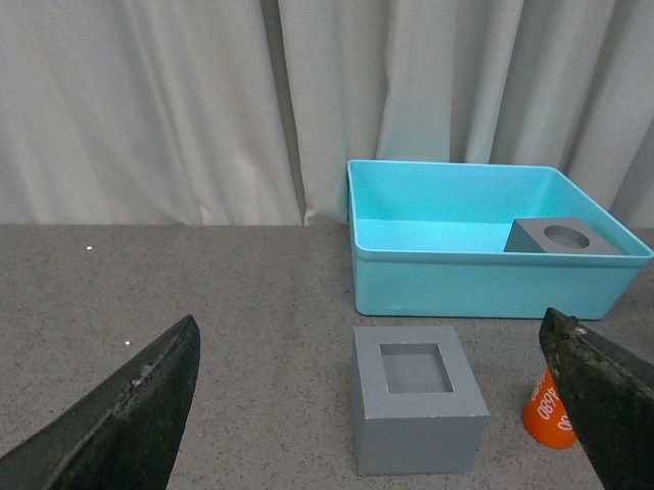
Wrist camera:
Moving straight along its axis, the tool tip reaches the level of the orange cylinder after 0.145 m.
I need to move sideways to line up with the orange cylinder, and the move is 0.176 m to the right.
